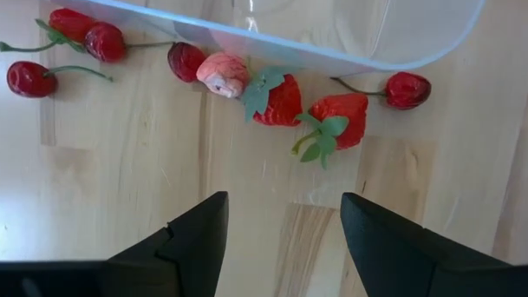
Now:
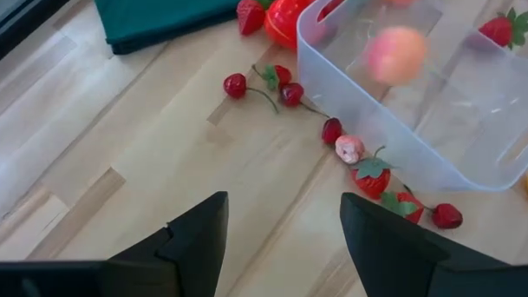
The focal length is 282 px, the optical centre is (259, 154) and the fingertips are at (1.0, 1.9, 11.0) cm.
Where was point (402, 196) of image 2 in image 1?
[324, 108]
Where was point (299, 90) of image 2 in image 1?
[108, 30]
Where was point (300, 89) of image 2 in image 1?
[108, 28]
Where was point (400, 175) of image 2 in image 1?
[316, 68]
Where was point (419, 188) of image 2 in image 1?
[349, 72]
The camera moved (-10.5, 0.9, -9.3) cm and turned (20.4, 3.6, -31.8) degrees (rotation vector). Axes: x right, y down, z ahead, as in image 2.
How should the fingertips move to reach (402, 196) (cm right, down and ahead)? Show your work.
Match in image 1: (324, 108)
Lens distortion: small
Corrected for the turn = (324, 108) rotated by (-20.4, -3.6, 31.8) degrees = (295, 242)
Parallax in x = 295 − 402 = -107 px
Pixels from centre = 295 − 259 = 36 px
Depth = (focal length × move right − pixels from centre × move ahead) ÷ parallax = (282 × (-10.5) − 36 × (-9.3)) ÷ (-107) = (-2961 − (-334.8)) ÷ (-107) = -2626.2 ÷ (-107) = 24.5 cm
Right of the camera = (x − centre x) × depth ÷ focal length = (402 − 259) × 24.5 ÷ 282 = 12.4 cm
Down from the camera = (y − centre y) × depth ÷ focal length = (196 − 154) × 24.5 ÷ 282 = 3.6 cm
From the fingertips = (right, down, depth) − fingertips = (12.4, 3.6, 24.5) − (1.0, 1.9, 11.0) = (11.4, 1.7, 13.5) cm
Would the fingertips close on that exact spot? no
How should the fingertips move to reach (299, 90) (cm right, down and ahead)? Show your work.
Match in image 1: (108, 30)
Lens distortion: small
Corrected for the turn = (108, 30) rotated by (-20.4, -3.6, 31.8) degrees = (161, 74)
Parallax in x = 161 − 299 = -138 px
Pixels from centre = 161 − 259 = -98 px
Depth = (focal length × move right − pixels from centre × move ahead) ÷ parallax = (282 × (-10.5) − (-98) × (-9.3)) ÷ (-138) = (-2961 − 911.4) ÷ (-138) = -3872.4 ÷ (-138) = 28.1 cm
Right of the camera = (x − centre x) × depth ÷ focal length = (299 − 259) × 28.1 ÷ 282 = 4.0 cm
Down from the camera = (y − centre y) × depth ÷ focal length = (90 − 154) × 28.1 ÷ 282 = -6.4 cm
From the fingertips = (right, down, depth) − fingertips = (4.0, -6.4, 28.1) − (1.0, 1.9, 11.0) = (3.0, -8.3, 17.1) cm
Would the fingertips close on that exact spot? no
